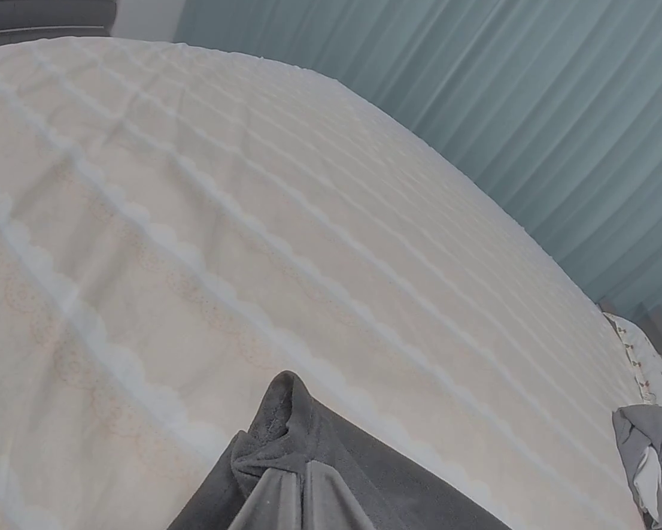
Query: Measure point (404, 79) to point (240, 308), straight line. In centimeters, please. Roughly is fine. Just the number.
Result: 153
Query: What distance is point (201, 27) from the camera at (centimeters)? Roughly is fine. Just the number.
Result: 159
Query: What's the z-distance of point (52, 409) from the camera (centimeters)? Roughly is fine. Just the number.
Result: 9
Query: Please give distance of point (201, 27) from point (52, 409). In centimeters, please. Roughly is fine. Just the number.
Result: 225
